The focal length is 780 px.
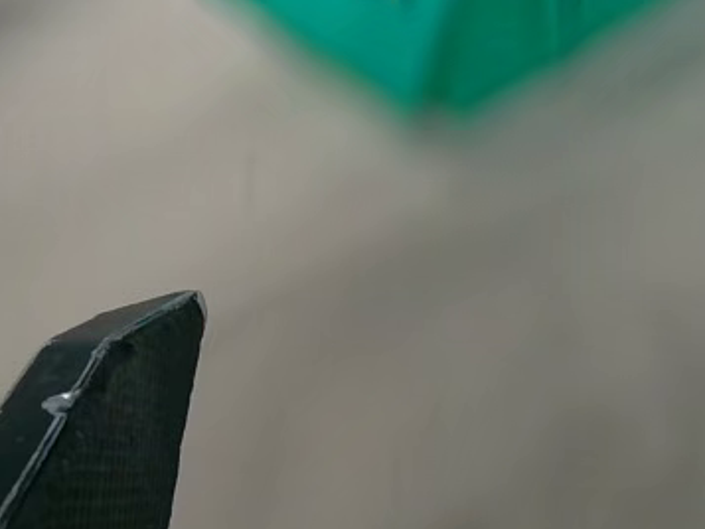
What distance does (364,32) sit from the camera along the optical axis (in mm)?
210

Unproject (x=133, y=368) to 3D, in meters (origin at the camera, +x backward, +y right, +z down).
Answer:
(-0.082, -0.022, 0.010)

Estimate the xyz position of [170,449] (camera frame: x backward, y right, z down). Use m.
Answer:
(-0.091, -0.020, 0.021)

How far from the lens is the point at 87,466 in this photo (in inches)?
2.79

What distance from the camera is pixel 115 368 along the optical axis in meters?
0.078

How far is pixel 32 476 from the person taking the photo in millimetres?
64

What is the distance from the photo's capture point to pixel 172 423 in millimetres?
92

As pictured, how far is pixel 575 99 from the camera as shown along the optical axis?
0.226 meters

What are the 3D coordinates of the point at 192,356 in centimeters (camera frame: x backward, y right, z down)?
(-10.0, -2.0, 1.1)

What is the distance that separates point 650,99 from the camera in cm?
21.9

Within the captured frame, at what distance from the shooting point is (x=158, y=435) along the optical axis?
0.287 feet

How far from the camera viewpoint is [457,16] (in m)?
0.189
